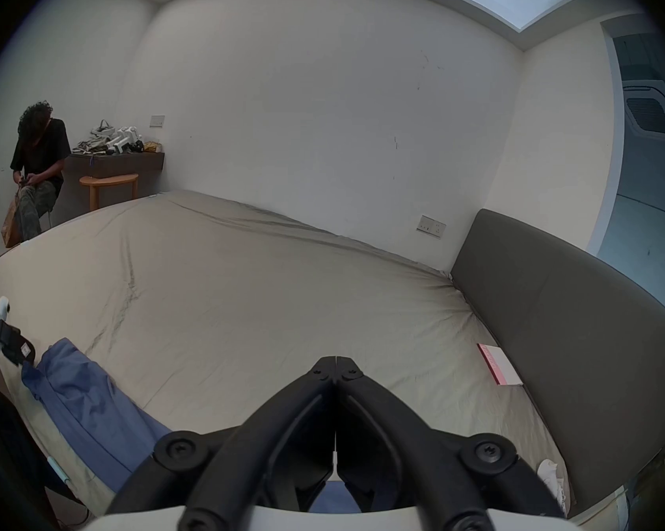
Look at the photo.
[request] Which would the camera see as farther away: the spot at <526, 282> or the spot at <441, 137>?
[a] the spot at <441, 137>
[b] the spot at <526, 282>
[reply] a
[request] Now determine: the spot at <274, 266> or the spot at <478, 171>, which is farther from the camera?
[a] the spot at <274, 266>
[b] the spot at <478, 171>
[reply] b
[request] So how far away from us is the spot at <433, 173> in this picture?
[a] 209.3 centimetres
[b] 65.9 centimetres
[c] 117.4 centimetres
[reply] c
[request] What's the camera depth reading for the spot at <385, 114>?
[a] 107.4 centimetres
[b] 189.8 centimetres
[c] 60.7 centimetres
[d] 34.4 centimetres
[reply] a
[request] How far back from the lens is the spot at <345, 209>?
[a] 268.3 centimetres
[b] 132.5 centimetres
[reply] b
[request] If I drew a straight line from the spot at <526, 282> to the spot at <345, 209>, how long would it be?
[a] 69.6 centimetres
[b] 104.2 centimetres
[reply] b
